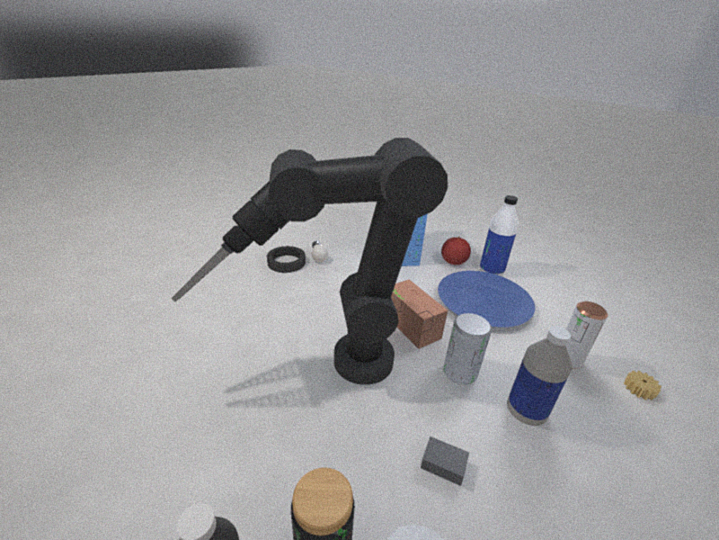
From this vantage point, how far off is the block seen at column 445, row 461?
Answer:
About 22.2 inches.
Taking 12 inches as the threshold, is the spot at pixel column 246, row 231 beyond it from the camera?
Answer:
Yes.
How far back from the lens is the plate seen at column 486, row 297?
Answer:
About 37.4 inches.
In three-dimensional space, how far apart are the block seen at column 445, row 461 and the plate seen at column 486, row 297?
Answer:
About 18.9 inches.
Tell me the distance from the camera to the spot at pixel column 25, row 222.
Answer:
About 46.1 inches.
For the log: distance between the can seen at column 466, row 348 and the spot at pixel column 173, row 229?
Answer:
About 37.5 inches.
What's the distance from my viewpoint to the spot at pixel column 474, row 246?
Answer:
About 46.6 inches.
